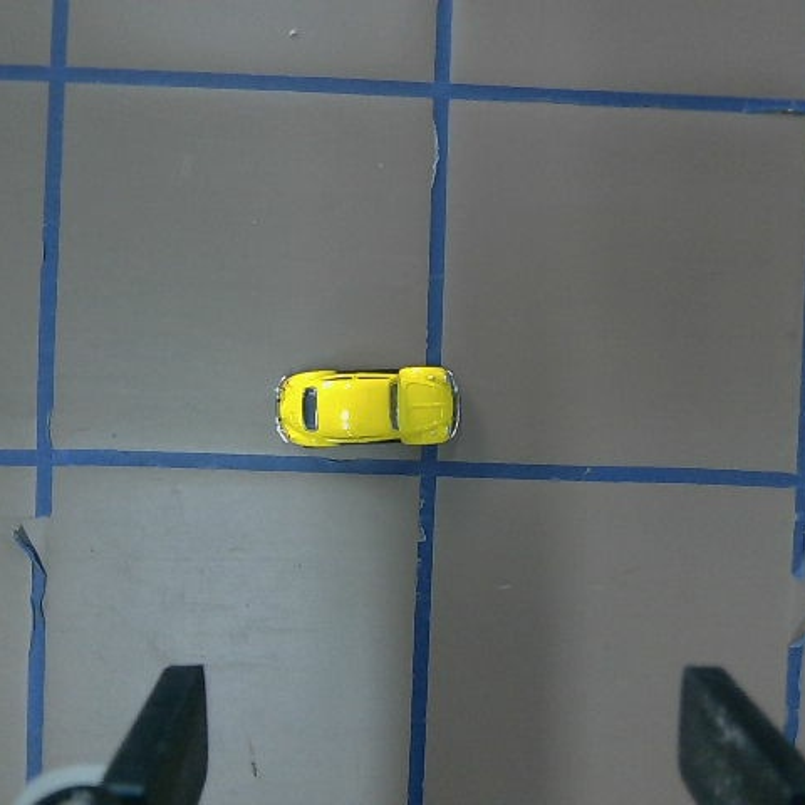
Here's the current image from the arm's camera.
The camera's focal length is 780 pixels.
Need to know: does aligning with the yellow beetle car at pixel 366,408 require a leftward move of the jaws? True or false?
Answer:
True
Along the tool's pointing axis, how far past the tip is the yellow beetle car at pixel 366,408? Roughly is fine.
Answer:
30 centimeters more.
